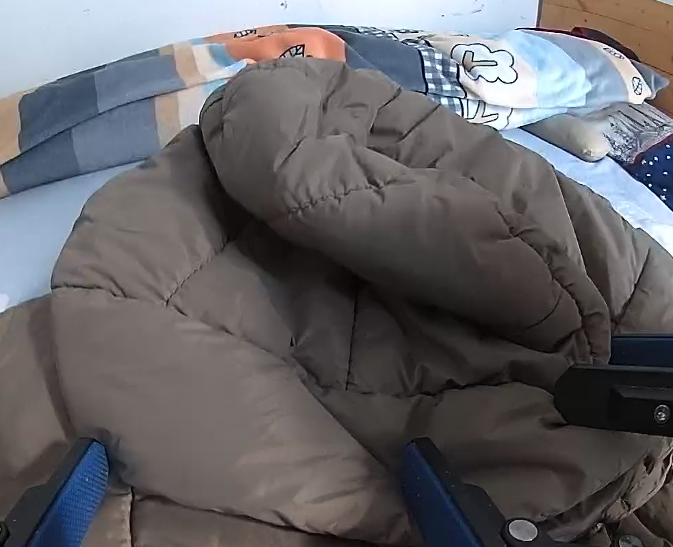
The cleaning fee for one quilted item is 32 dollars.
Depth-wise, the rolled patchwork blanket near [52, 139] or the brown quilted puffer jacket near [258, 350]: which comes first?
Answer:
the brown quilted puffer jacket
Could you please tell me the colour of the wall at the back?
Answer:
White or very pale blue
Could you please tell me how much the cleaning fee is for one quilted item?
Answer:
The cleaning fee is 32 dollars.
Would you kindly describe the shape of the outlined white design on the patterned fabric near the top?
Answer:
It has a rounded, cloud-like outline with scalloped edges.
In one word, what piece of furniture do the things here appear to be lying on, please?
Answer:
Bed
